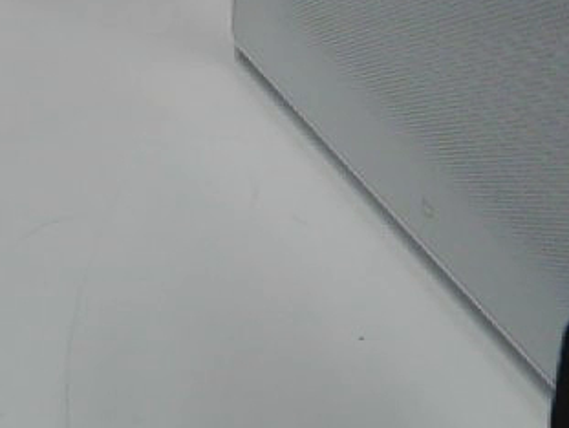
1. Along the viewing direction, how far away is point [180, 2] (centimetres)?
58.3
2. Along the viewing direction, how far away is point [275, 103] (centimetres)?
52.8
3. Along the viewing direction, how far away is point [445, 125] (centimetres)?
40.1
